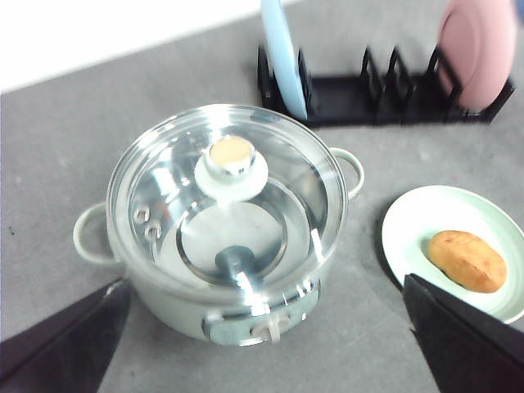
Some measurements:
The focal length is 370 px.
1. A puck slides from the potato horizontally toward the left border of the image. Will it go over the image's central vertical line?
yes
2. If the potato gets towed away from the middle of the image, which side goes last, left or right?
left
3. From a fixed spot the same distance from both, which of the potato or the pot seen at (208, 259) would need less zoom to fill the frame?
the pot
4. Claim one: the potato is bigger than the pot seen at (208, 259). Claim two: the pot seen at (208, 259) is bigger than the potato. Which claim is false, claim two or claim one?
claim one
